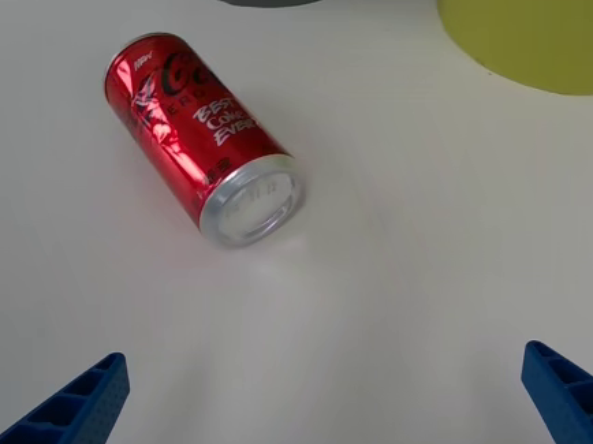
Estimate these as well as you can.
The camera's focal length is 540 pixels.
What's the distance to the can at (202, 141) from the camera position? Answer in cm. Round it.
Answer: 22 cm.
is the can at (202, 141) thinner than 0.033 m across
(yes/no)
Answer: No.
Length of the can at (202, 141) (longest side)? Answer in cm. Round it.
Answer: 11 cm.
